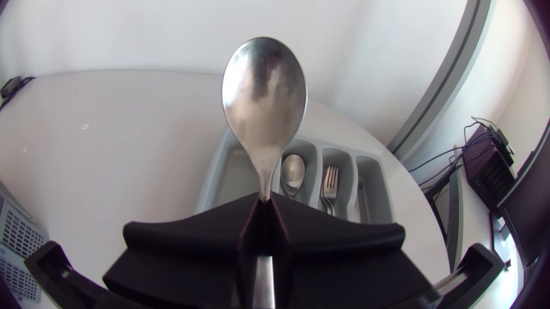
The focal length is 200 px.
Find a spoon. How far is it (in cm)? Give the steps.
Position in the image: (264, 91)
Opposite edges: (233, 131), (306, 99)
Apparent size = sqrt((306 - 233)**2 + (131 - 99)**2) = 80 px
True size ~ 3.7 cm
Depth = focal length * true size / apparent size = 200 * 3.7 / 80 = 9.2 cm
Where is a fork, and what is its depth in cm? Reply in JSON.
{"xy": [331, 177], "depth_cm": 32.2}
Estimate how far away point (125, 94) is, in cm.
38.8
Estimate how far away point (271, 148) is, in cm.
8.9
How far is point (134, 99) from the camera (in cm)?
38.3
